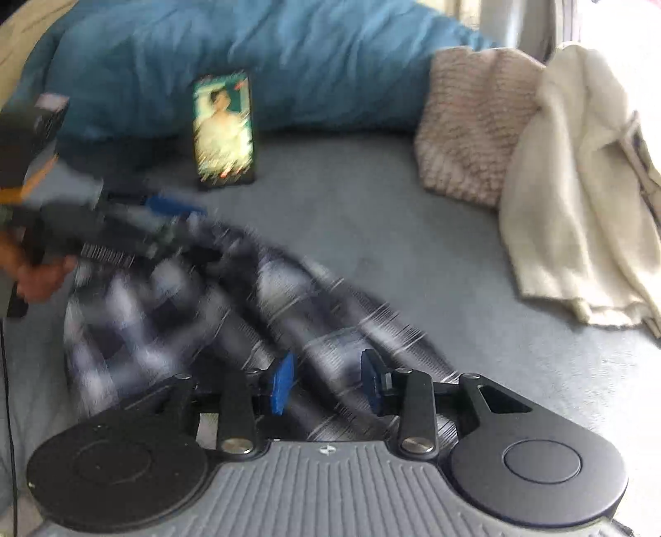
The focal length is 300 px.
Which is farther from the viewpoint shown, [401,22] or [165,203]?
[401,22]

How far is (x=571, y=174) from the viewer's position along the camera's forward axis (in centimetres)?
23.6

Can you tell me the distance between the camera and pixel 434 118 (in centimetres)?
35.2

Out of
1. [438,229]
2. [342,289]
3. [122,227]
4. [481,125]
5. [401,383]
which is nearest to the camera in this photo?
[401,383]

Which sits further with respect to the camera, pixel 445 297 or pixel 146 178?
pixel 146 178

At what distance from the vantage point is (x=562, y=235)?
226 millimetres

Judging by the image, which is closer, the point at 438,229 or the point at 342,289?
the point at 342,289

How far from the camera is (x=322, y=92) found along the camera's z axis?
1.173 ft

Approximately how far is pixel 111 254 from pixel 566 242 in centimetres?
35.6

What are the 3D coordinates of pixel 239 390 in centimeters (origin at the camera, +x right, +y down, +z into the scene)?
(-2.5, 3.0, 7.9)

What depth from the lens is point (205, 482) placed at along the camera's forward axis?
44 mm

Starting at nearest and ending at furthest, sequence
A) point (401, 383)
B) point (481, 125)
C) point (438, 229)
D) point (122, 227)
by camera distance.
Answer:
point (401, 383), point (122, 227), point (438, 229), point (481, 125)

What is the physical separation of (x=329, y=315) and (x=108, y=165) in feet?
1.410

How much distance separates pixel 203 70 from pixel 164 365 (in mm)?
356

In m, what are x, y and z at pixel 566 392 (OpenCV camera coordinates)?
(0.168, 0.077, 0.160)

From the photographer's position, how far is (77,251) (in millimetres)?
129

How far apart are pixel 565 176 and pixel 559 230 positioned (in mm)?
63

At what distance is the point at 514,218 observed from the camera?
0.265m

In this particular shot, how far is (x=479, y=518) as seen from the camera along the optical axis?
0.035 m

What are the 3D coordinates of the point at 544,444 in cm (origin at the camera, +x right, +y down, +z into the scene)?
(4.7, 3.5, 4.8)

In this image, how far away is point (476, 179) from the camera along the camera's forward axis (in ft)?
1.030

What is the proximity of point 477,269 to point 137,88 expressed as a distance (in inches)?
17.44

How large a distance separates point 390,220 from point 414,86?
23.9cm
